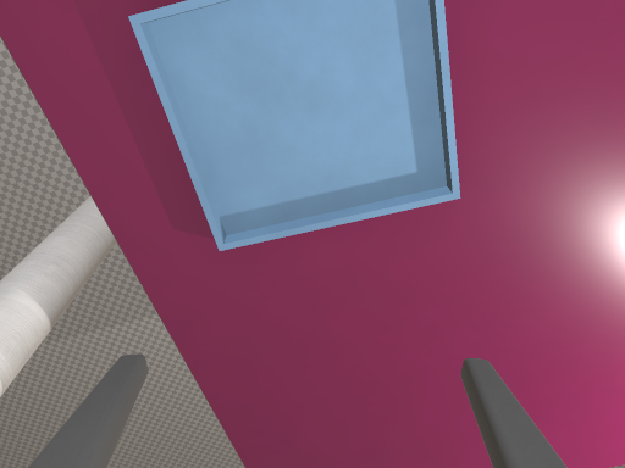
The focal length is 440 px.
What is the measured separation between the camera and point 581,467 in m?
0.62

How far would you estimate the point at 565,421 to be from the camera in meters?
0.57

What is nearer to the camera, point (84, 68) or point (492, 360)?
point (84, 68)

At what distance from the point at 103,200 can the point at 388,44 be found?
0.942ft

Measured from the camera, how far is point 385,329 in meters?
0.49

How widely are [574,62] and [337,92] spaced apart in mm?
196

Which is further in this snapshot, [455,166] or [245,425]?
[245,425]

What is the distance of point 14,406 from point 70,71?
67.62 inches

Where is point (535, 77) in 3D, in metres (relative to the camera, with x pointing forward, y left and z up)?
(0.369, -0.185, 0.131)

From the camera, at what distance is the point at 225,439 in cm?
172.8

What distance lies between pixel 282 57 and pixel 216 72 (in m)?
0.06

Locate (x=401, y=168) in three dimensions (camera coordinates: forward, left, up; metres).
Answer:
(0.401, -0.080, 0.059)

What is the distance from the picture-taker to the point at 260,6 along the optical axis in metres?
0.34

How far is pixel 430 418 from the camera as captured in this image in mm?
562

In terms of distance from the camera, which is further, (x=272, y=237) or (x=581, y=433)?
(x=581, y=433)

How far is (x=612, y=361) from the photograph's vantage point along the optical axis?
1.718ft

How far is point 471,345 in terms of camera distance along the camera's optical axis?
50.6cm
